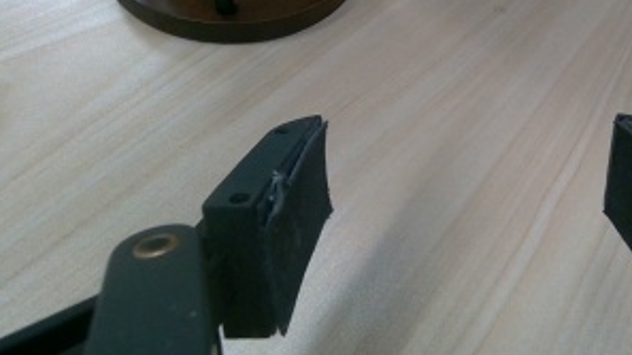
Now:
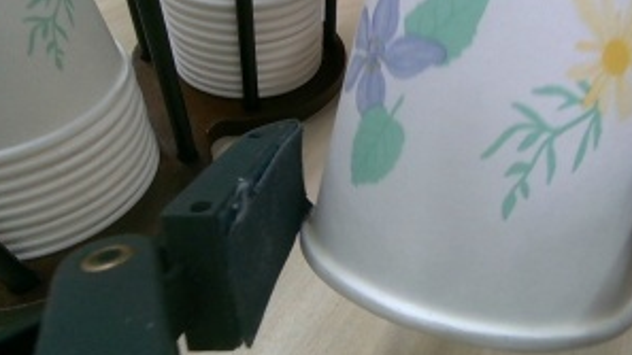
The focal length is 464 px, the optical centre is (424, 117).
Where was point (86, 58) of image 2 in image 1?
out of view
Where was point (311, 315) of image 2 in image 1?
[440, 85]
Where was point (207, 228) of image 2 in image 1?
on the gripper
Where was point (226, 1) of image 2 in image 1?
out of view
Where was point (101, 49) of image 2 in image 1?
out of view
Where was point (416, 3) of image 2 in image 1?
out of view
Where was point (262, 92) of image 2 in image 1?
out of view
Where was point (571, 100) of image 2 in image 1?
out of view
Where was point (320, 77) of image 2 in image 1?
out of view
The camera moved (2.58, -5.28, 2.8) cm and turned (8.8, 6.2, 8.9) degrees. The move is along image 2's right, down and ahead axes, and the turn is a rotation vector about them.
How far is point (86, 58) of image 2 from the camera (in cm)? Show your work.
In image 1: out of view, so can't triangulate
Depth by eye ≈ 13.3 cm
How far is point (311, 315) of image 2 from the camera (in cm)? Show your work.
In image 1: (440, 85)
Lens distortion: small
Corrected for the turn = (440, 85) rotated by (-8.8, -6.2, -8.9) degrees = (390, 158)
Disparity in y = 158 - 315 = -157 px
Pixels from centre = 158 - 117 = 41 px
Depth = (focal length * move down - pixels from centre * move ahead) / disparity = (464 * (-5.28) - 41 * 2.8) / (-157) = (-2449.92 - 114.8) / (-157) = -2564.72 / (-157) = 16.3 cm
